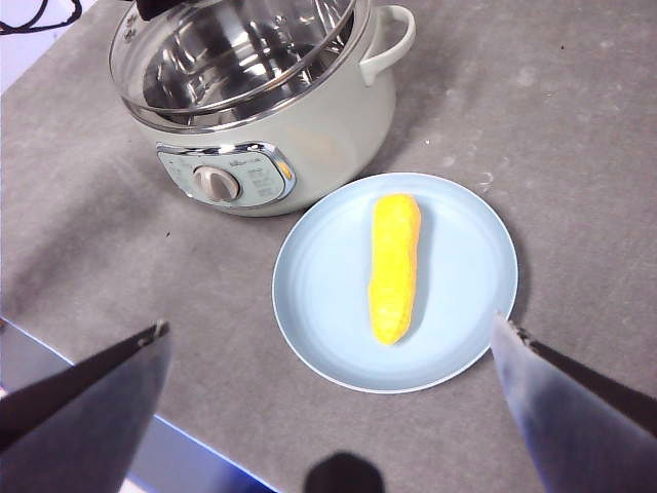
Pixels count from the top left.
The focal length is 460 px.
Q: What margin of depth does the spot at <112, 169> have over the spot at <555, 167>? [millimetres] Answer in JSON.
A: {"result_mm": 160}
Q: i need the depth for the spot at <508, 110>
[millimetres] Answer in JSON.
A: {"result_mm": 468}
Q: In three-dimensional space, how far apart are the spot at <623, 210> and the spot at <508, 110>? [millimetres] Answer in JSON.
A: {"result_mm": 151}
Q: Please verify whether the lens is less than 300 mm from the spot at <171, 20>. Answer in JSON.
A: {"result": false}
